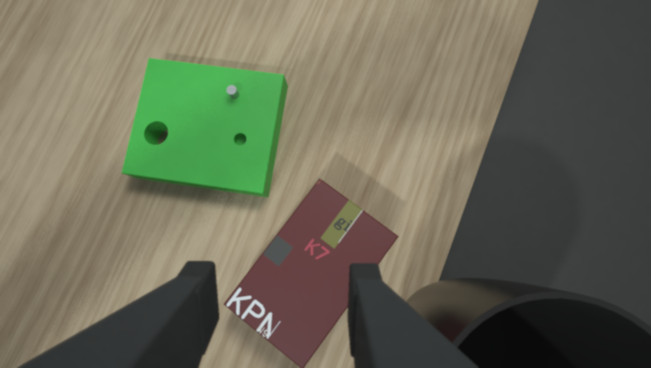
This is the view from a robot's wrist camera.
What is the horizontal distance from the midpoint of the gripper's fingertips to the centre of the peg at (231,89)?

13.8 cm

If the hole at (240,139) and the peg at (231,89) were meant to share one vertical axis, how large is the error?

3.5 cm

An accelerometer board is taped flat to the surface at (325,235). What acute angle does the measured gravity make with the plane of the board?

90 degrees

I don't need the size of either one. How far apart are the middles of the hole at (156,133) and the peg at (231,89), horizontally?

6.4 cm

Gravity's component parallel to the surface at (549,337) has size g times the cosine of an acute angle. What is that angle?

4 degrees

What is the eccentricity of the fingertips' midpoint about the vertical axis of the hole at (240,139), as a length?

10.6 cm

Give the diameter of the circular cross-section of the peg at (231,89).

0.7 cm

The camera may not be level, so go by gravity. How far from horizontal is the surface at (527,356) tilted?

84 degrees

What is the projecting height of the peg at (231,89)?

0.9 cm

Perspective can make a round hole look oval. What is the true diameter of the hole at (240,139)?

0.9 cm

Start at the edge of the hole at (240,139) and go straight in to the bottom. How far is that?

0.9 cm

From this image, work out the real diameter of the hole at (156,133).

1.8 cm

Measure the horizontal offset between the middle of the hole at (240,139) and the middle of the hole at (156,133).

6.3 cm

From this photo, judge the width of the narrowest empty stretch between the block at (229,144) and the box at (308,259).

2.9 cm

